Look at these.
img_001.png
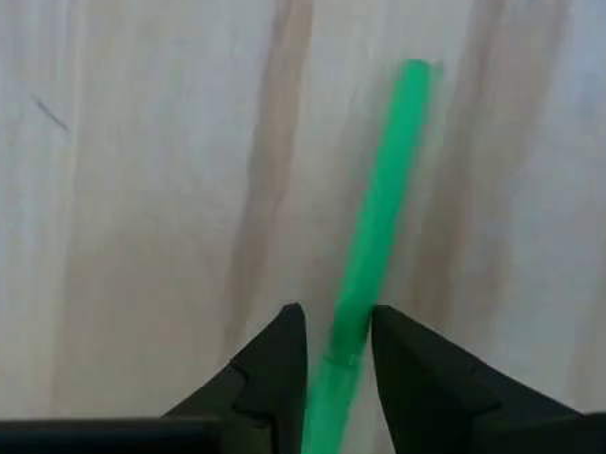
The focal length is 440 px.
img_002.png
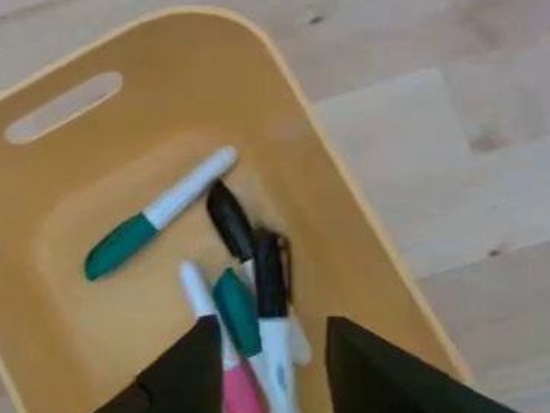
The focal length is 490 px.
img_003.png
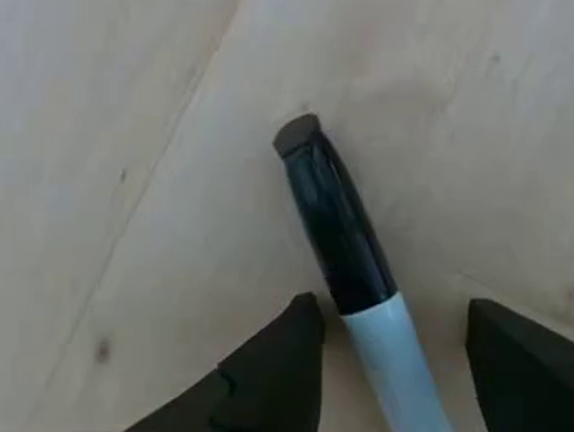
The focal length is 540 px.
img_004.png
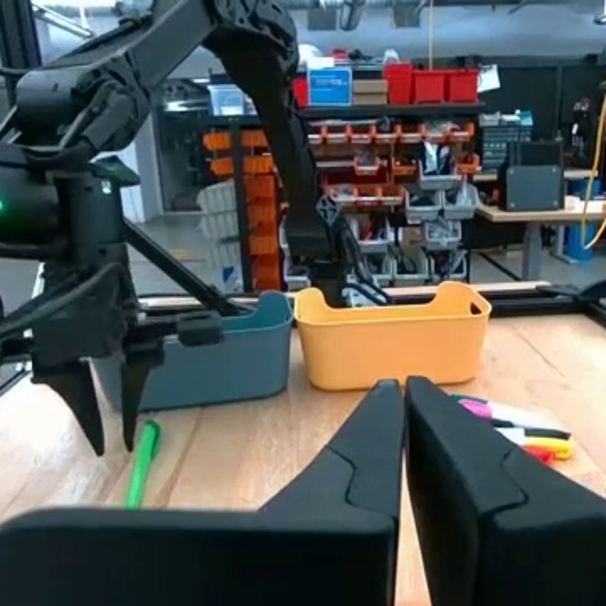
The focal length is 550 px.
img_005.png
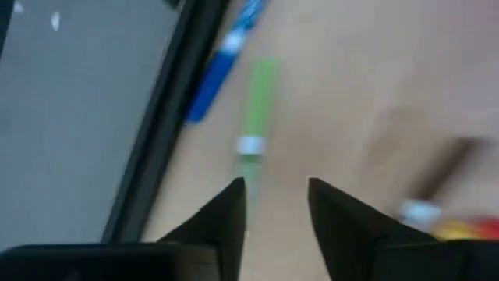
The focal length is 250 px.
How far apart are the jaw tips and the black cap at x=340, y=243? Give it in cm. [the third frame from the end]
Approximately 2.3 centimeters.
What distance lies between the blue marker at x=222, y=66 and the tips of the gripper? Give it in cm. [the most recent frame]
7.8 centimeters.
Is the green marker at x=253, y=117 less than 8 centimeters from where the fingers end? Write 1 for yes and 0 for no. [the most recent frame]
1
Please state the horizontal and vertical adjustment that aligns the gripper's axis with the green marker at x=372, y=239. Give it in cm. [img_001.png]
1.0 centimeters right and 1.8 centimeters up should do it.
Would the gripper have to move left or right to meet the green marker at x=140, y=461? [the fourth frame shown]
My answer: left.
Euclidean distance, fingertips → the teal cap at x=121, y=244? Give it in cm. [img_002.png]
It measures 12.1 centimeters.
